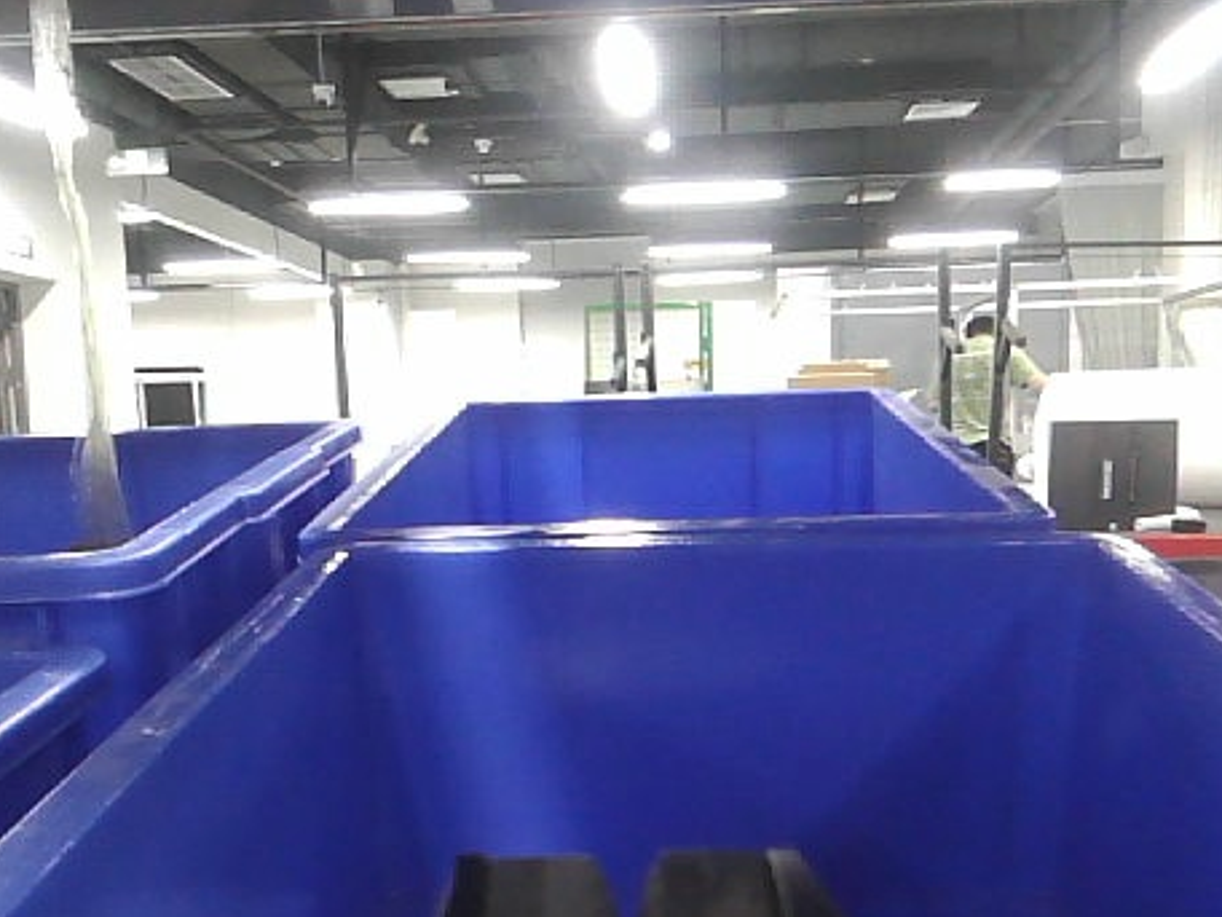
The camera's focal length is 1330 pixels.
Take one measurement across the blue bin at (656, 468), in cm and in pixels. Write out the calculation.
Real size ≈ 33.7 cm
Edge pixels: (365, 479), (973, 457)
Size in pixels = √((973 - 365)² + (479 - 457)²) = 608 px
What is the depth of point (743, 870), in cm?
10.9
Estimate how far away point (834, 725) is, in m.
0.583
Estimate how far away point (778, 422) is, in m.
1.036
